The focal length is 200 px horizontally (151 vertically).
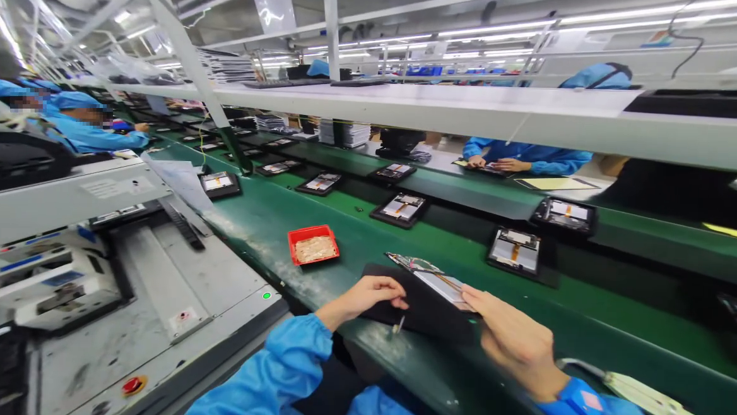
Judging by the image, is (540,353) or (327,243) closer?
(540,353)

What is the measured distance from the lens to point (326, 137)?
1.476 metres

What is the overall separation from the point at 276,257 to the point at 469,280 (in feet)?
1.746

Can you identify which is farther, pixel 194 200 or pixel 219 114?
pixel 219 114

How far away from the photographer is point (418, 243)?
626 mm

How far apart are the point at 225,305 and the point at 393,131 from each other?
48.77 inches

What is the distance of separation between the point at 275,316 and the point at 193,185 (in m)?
0.557

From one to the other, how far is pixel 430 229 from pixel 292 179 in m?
0.708

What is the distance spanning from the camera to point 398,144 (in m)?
1.201

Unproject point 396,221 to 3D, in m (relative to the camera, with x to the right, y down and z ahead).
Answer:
(0.096, 0.068, 0.719)

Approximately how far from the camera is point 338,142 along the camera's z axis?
142.0cm

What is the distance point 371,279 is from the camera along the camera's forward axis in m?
0.375

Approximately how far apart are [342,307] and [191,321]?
0.404m

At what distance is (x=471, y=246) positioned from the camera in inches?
25.14

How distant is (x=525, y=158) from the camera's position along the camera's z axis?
1.244 m

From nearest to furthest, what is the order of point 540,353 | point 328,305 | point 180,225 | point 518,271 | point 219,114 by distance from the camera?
1. point 540,353
2. point 328,305
3. point 518,271
4. point 180,225
5. point 219,114

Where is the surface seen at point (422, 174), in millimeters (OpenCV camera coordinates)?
(276, -227, 1077)

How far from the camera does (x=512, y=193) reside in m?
0.948

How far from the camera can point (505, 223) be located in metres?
0.743

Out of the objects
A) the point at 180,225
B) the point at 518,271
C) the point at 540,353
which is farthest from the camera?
the point at 180,225

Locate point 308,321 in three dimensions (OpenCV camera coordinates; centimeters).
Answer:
(-9.8, 24.3, 30.9)

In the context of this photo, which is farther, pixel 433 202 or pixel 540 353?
pixel 433 202

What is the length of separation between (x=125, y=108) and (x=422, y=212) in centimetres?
293.3
